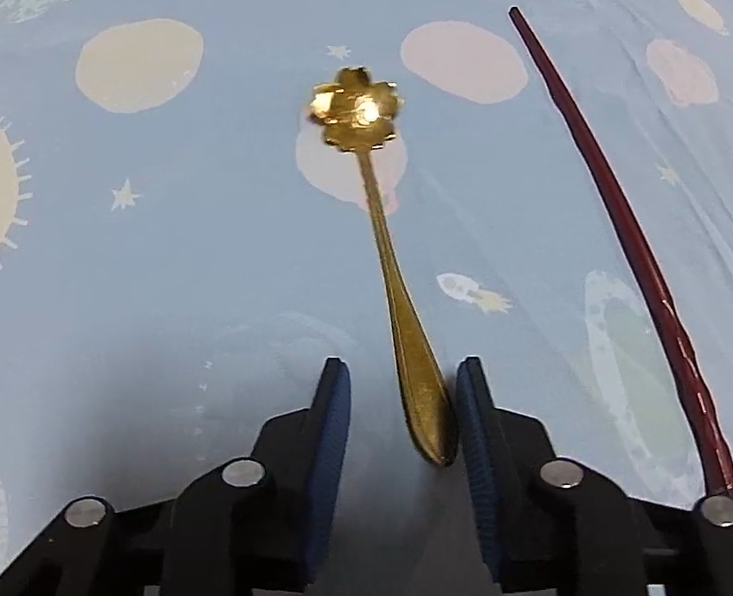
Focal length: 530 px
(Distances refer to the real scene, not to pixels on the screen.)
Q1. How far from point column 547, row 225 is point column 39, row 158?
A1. 16.4 cm.

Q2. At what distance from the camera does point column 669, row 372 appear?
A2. 13.8 cm.

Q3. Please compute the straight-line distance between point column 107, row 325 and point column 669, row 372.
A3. 15.7 cm.

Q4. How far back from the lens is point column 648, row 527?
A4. 7.2 cm.

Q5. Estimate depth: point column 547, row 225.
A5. 15.4 cm.

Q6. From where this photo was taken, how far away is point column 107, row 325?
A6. 12.9 cm.

